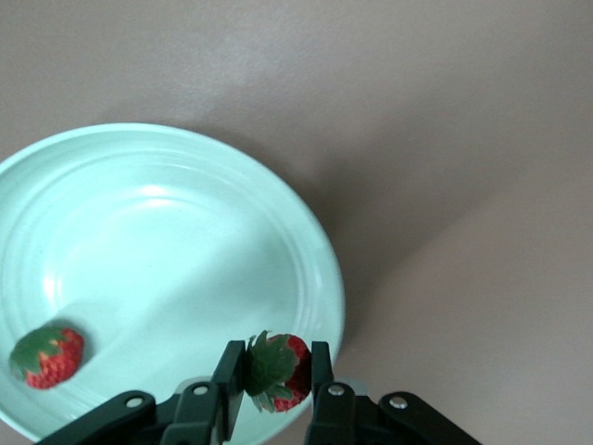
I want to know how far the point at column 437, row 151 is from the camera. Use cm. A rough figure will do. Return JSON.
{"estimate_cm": 20}
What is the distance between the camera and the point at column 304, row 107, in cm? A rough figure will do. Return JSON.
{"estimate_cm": 19}
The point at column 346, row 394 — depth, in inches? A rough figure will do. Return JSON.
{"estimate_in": 5}
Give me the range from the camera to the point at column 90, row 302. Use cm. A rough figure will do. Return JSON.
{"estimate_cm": 20}
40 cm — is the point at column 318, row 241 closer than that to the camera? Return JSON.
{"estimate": true}
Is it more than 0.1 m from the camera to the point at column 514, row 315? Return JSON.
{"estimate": true}
